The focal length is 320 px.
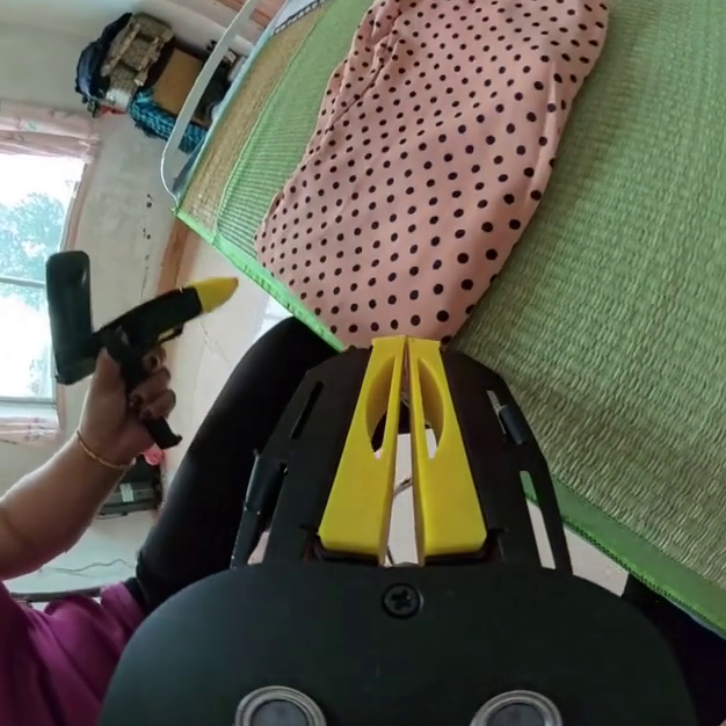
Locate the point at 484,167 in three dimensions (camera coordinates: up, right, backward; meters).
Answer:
(0.141, 0.084, -0.197)

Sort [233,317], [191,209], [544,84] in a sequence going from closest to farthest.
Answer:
[544,84], [191,209], [233,317]

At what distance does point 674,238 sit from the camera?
4.88 inches

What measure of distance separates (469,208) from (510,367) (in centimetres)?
11.1

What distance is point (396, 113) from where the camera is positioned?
0.821 feet

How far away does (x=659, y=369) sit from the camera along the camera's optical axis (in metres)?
0.131

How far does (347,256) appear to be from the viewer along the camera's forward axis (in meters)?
0.273

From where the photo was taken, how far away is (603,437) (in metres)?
0.150

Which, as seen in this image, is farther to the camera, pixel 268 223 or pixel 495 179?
pixel 268 223

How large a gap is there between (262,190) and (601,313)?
472mm

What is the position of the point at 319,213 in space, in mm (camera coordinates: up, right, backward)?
(144, -45, -296)

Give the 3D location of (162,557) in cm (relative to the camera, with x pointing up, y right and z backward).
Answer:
(-21.8, -23.3, -29.7)

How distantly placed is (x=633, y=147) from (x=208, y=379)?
2395 mm

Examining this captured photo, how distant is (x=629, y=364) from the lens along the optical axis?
14.3 centimetres

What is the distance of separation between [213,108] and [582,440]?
2554 millimetres

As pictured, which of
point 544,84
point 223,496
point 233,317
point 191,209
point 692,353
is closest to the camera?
point 692,353

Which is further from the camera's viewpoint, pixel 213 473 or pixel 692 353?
pixel 213 473

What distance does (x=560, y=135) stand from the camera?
172 millimetres

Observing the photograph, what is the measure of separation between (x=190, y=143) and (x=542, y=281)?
2.673m

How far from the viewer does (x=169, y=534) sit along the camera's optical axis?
0.304 meters

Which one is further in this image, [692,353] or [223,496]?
[223,496]

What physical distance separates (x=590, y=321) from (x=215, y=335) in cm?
226.3

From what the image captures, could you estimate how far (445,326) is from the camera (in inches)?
8.11
